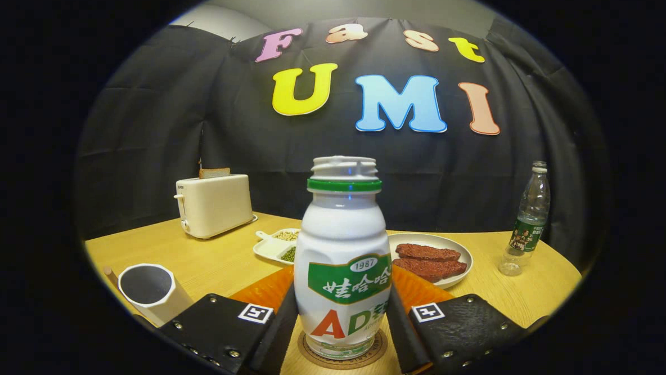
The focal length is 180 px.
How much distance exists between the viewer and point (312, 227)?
0.088 metres

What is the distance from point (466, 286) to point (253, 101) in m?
1.160

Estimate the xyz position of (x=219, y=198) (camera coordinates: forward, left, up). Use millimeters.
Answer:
(452, 324, -33)

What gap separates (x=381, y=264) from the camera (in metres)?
0.085

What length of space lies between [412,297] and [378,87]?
772 millimetres

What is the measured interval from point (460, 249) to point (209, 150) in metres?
1.274

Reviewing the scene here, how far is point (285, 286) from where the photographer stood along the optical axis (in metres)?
0.099

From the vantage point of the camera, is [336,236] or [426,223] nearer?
[336,236]

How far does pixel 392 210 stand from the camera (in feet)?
2.160

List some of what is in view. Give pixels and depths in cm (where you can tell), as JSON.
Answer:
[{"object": "cup", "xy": [151, 291]}, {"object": "clear bottle", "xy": [528, 219]}, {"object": "coaster", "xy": [314, 356]}, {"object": "wooden counter", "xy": [216, 264], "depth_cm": 28.3}, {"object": "toaster", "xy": [213, 205], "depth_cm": 43.2}]

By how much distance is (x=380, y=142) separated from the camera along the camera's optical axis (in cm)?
64.9

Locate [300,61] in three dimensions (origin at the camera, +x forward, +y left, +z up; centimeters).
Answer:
(73.3, 18.1, 75.0)

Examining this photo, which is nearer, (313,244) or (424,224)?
(313,244)

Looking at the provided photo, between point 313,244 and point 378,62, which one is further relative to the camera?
point 378,62

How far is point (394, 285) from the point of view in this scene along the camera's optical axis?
0.319 ft

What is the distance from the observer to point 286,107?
0.773 m

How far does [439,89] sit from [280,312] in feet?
2.731

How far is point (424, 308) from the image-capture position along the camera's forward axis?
62 mm
